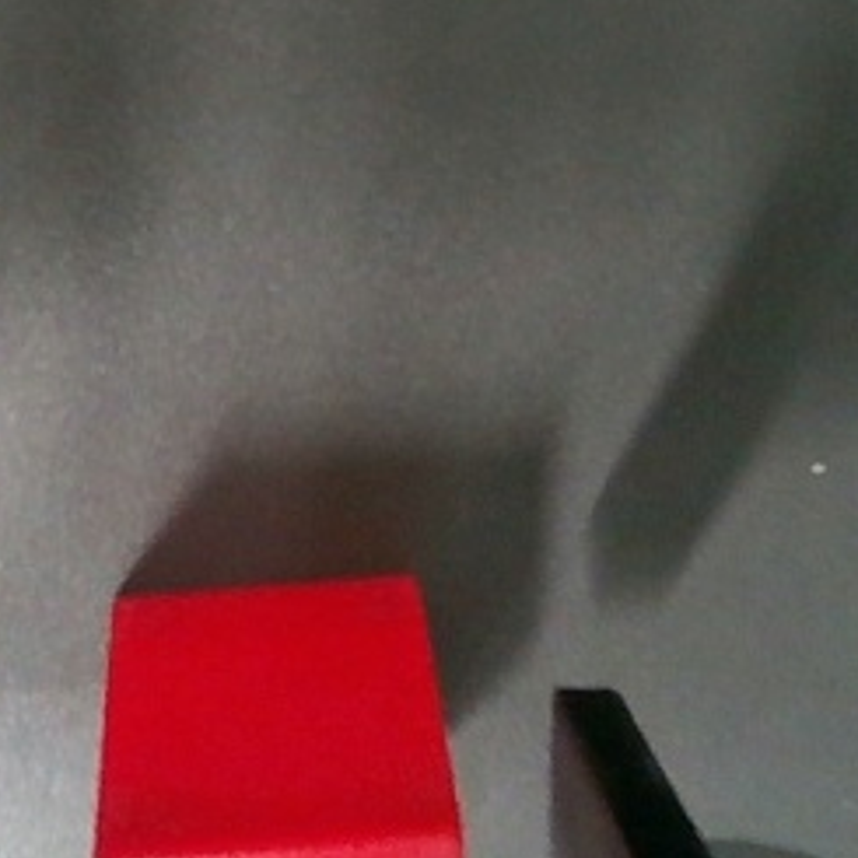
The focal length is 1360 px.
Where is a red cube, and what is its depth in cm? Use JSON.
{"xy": [281, 838], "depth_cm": 12.2}
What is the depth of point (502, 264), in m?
0.13
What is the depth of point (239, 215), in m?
0.13
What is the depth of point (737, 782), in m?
0.17
